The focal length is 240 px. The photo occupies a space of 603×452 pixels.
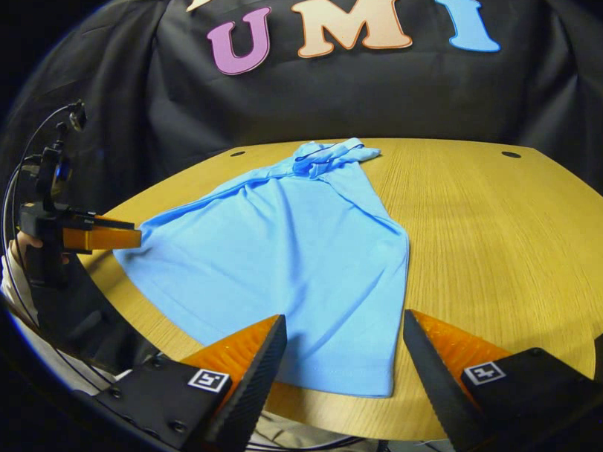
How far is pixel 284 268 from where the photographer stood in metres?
0.21

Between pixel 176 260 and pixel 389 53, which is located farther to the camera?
pixel 389 53

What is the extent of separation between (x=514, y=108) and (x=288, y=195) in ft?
2.42

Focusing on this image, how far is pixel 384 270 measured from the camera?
18.6 centimetres

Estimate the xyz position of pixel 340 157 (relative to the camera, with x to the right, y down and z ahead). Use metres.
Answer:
(0.076, -0.157, 0.456)

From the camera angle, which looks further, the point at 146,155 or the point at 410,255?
the point at 146,155

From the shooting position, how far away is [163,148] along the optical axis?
0.91m

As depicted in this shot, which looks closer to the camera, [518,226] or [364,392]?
[364,392]

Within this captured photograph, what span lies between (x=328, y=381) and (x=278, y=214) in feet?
0.78

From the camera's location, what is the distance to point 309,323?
0.16 m

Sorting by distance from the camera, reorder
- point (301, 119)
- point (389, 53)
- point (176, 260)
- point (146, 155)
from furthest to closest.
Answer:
point (146, 155), point (301, 119), point (389, 53), point (176, 260)

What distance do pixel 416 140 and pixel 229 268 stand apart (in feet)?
2.10

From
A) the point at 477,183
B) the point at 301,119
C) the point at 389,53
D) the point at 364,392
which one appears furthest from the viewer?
the point at 301,119

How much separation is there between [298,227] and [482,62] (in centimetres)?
75.1

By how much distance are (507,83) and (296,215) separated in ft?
2.50

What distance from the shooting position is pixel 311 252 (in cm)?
23.3

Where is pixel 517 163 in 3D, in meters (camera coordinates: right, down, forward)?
(0.469, -0.157, 0.343)

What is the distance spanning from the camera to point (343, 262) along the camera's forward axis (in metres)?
0.21

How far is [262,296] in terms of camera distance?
0.19 m

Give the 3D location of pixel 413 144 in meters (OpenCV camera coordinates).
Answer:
(0.293, -0.250, 0.553)

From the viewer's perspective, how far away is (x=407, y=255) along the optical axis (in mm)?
189

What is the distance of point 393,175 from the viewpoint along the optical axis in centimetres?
36.5

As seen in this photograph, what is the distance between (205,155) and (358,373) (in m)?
1.02
